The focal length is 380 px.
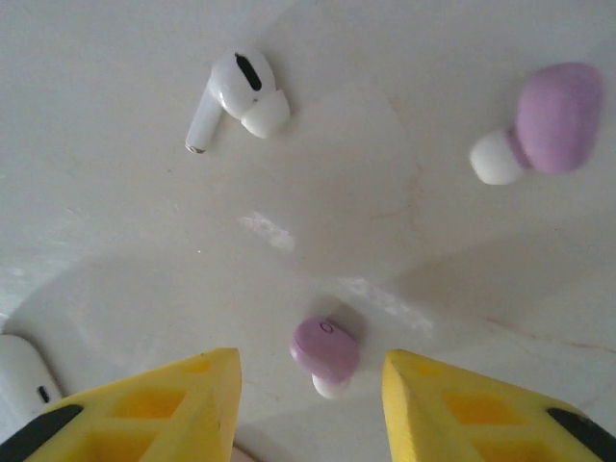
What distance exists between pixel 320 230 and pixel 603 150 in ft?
0.226

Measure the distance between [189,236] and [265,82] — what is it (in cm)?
5.8

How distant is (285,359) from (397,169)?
0.075 metres

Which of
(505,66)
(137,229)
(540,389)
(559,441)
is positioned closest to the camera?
(559,441)

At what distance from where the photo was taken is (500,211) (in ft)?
0.304

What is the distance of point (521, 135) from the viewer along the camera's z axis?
7.8 centimetres

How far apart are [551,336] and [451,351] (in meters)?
0.026

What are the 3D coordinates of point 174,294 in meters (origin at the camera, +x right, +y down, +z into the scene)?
(-0.047, 0.022, 0.134)

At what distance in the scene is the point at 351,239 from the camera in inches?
4.21

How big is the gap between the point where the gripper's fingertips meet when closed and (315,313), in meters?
0.026

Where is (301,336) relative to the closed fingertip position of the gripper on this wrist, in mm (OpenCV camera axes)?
(-3, -2, 21)

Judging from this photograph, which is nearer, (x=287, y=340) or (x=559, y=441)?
(x=559, y=441)

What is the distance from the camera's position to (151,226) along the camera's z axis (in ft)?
0.416

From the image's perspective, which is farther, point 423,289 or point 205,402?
point 423,289

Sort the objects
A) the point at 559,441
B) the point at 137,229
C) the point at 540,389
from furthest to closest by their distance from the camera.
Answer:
the point at 137,229
the point at 540,389
the point at 559,441

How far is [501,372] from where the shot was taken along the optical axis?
0.107 metres

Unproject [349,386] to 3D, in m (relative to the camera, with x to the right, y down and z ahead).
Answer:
(0.015, 0.052, 0.125)

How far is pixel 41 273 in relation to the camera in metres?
0.152

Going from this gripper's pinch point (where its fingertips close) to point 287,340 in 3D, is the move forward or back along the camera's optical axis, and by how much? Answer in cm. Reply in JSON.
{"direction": "forward", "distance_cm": 3.2}

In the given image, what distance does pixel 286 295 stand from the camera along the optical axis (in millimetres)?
120

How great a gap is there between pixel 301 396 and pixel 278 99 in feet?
0.326

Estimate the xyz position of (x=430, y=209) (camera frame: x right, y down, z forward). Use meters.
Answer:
(0.032, -0.006, 0.097)

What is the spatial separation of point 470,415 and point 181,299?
0.099m

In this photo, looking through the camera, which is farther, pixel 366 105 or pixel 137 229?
pixel 137 229

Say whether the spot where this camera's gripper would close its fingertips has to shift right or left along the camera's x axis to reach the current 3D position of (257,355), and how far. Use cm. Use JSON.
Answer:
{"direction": "left", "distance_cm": 1.8}

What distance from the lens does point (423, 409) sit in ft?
0.207

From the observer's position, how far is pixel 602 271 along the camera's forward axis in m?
0.090
